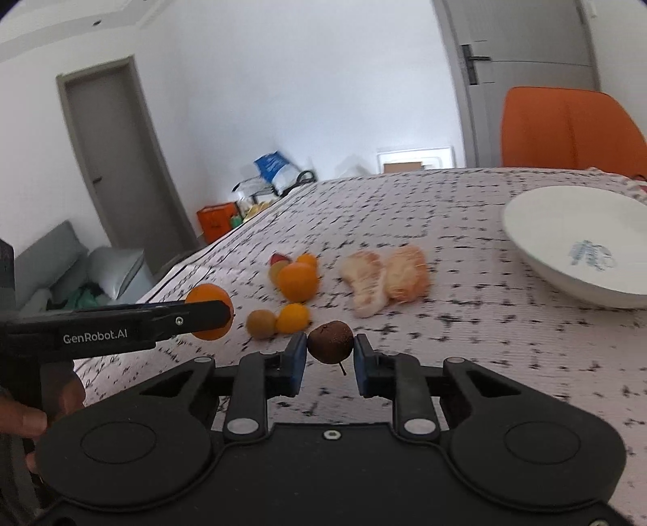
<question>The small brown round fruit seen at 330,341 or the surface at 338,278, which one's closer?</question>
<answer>The small brown round fruit seen at 330,341, it seems.</answer>
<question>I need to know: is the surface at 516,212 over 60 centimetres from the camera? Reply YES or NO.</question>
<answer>NO</answer>
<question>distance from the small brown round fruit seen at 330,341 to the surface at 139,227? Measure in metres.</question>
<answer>About 2.731 metres, straight-line.</answer>
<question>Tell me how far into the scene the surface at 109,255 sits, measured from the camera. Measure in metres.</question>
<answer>Its depth is about 1.485 metres.</answer>
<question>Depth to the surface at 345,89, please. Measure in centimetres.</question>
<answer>Close to 160.2 centimetres.</answer>
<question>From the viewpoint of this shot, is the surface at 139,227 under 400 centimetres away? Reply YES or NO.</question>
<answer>YES</answer>
